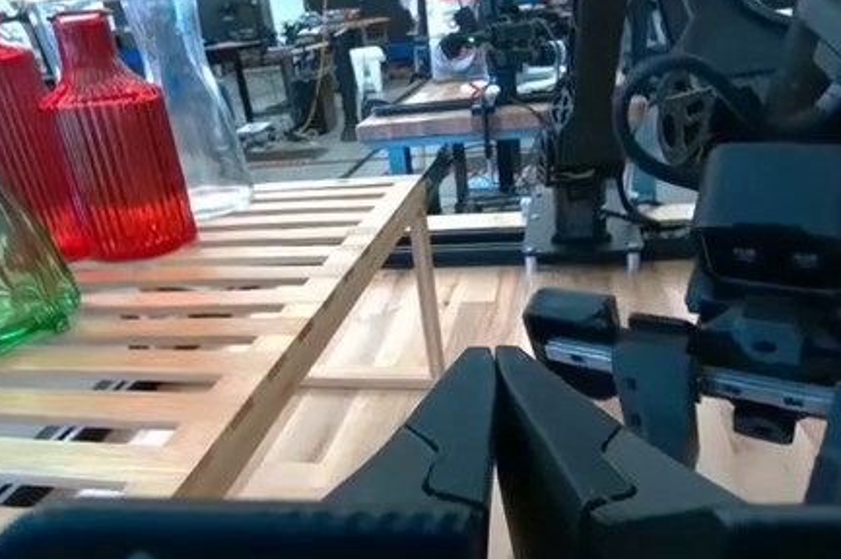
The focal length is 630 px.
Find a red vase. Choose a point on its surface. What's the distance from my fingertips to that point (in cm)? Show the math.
Where the fingertips would meet: pixel (499, 377), depth ≈ 11.0 cm
Red vase: pixel (107, 103), depth ≈ 31.6 cm
Ahead = object depth - fingertip depth = 31.6 - 11.0 = 20.6 cm
Right of the fingertips ≈ -17.9 cm
Down from the fingertips ≈ -10.2 cm
Straight-line distance = √(ahead² + right² + down²) = √(20.6² + (-17.9)² + (-10.2)²) = 29.1 cm
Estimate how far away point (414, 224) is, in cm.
44.7
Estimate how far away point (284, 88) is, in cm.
575.1
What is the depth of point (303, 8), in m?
5.441
